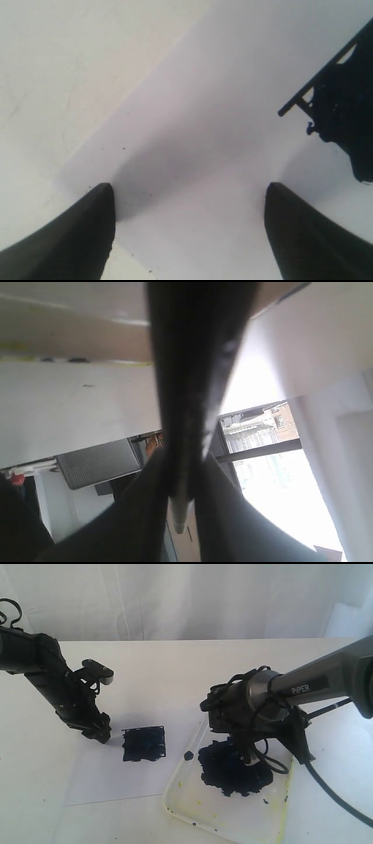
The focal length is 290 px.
In this photo, of the spot at pixel <193, 478> and the spot at pixel <125, 381>, the more distant one is the spot at pixel <125, 381>.
The spot at pixel <239, 545> appears at a camera distance of 6.1 cm.
From the lens, the spot at pixel <77, 367> is about 14.5 cm away.
The spot at pixel <143, 372> has a depth from the camera of 17.8 cm.
Given the spot at pixel <128, 382> and the spot at pixel <301, 514>, the farther one from the lens is the spot at pixel <301, 514>.
